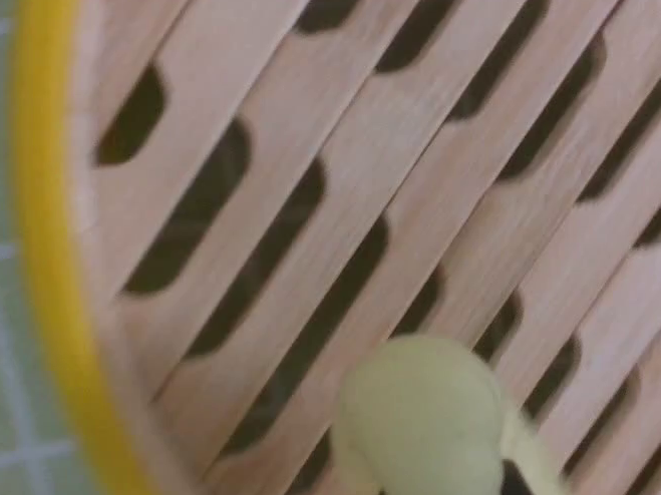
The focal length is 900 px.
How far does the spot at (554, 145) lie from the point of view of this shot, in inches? 6.0
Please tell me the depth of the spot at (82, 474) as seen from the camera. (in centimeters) 18.2
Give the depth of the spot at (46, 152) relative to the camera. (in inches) 4.4
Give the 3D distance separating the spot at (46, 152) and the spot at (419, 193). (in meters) 0.060
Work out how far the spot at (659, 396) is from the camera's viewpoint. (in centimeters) 16.2
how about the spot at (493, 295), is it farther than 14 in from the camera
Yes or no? No.
